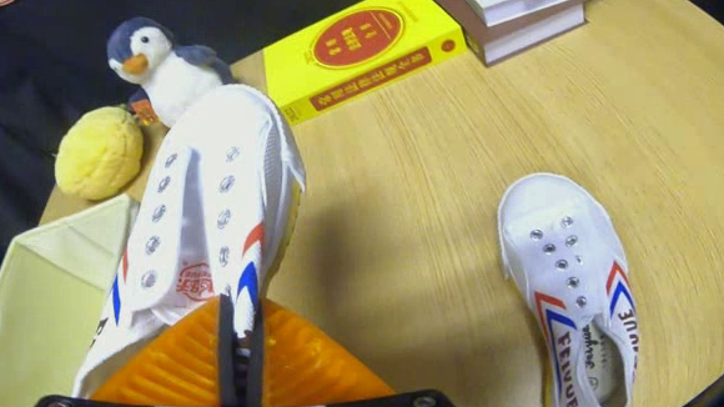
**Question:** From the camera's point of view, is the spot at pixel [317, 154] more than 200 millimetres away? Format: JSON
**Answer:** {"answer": true}

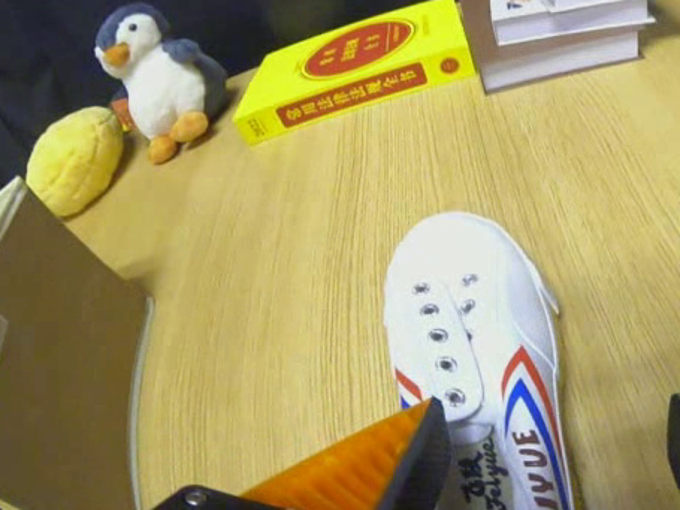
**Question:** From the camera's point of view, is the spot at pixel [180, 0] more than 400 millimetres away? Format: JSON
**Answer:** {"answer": true}

